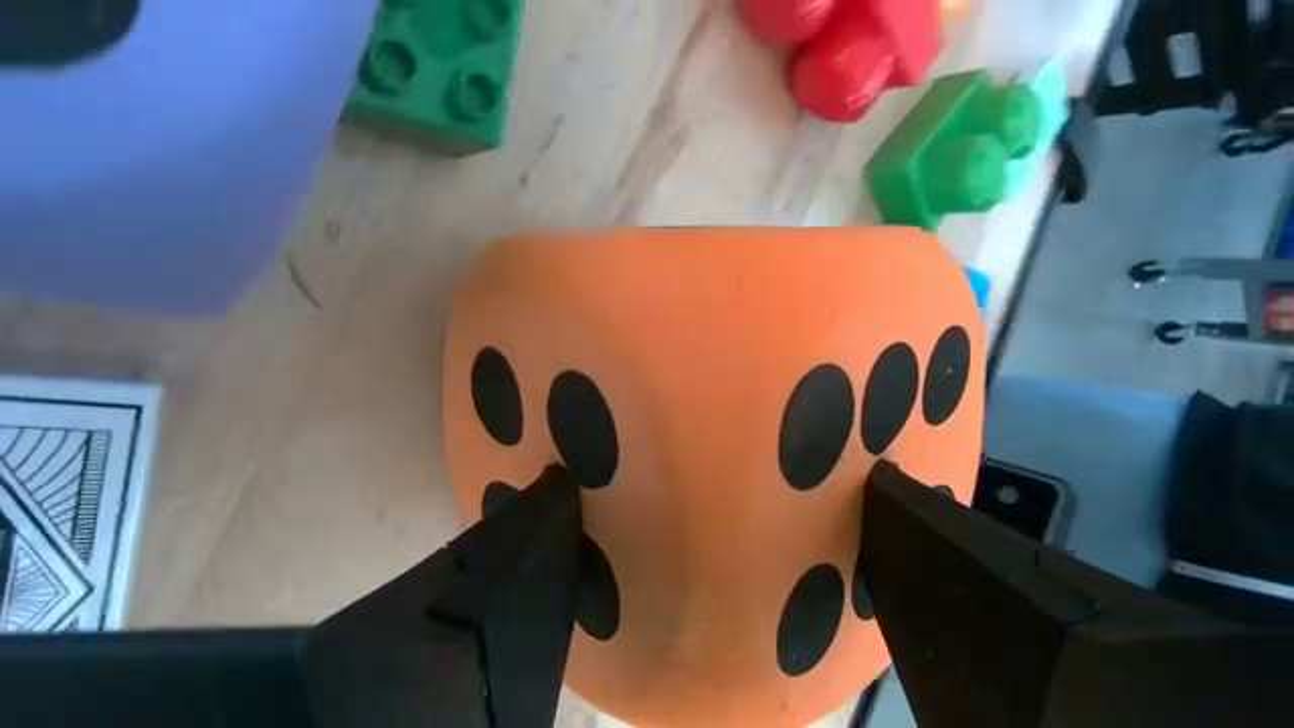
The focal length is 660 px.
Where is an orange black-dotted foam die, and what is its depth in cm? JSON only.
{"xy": [708, 362], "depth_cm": 8.6}
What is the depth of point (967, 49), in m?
0.261
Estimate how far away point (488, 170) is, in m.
0.147
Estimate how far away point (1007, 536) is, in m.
0.076
